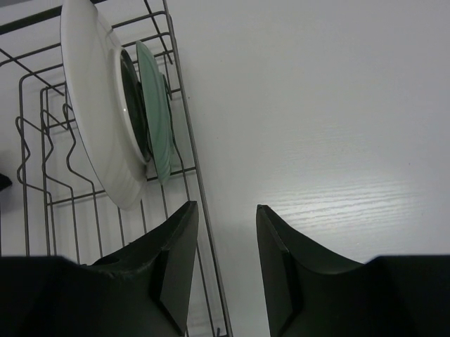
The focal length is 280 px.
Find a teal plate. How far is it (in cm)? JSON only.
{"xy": [152, 80], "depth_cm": 24.7}
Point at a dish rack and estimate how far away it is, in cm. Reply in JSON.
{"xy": [71, 221], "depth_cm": 36.8}
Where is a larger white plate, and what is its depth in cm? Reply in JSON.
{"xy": [89, 42], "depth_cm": 20.6}
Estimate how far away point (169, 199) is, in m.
0.354
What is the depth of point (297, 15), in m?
0.385
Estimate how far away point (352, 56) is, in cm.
35.9
